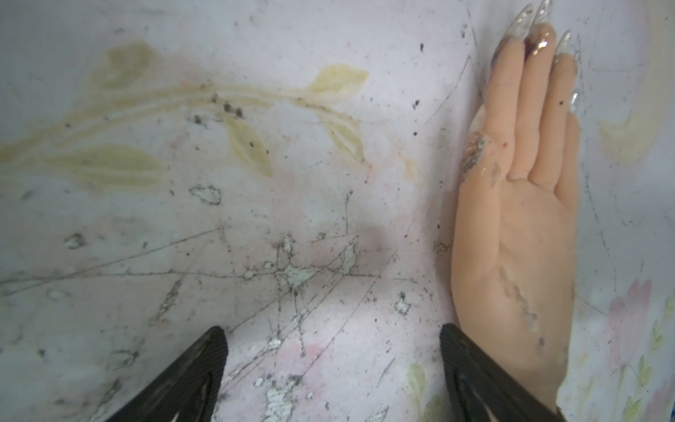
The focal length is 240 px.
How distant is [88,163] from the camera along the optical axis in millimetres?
73

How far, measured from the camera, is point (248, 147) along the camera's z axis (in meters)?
0.09

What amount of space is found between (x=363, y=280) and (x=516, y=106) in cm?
11.5

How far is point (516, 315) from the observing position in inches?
3.95

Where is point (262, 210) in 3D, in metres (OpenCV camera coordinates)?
(-0.028, 0.002, 0.095)

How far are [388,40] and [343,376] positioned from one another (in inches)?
6.02

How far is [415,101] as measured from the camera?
0.382ft

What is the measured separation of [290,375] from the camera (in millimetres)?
108

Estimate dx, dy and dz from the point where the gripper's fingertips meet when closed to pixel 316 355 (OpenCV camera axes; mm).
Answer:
(-8, 16, 17)

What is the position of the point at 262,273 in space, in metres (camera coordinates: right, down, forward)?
(-0.029, 0.026, 0.098)

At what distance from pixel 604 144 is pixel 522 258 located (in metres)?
0.17

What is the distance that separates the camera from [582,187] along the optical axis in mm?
186

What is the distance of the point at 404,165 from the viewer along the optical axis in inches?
4.66

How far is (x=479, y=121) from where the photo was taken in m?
0.12

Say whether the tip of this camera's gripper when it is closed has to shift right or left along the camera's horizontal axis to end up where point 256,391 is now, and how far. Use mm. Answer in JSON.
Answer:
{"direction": "left", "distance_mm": 34}

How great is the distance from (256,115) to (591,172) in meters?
0.26

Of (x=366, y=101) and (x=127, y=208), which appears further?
(x=366, y=101)

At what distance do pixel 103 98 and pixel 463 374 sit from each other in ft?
0.47

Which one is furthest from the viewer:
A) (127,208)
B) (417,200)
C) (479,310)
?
(417,200)

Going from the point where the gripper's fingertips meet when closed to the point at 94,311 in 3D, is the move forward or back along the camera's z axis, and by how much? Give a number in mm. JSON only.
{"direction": "back", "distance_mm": 17}

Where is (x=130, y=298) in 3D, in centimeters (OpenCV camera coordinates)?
(-7.0, 3.0, 8.2)

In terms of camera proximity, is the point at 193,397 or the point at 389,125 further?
the point at 389,125

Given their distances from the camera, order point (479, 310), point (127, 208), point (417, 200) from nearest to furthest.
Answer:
point (127, 208), point (479, 310), point (417, 200)

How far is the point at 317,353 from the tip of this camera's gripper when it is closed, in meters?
0.02

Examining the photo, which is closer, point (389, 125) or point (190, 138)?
point (190, 138)

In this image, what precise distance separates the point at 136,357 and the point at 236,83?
0.324ft

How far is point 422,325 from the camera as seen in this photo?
137 millimetres
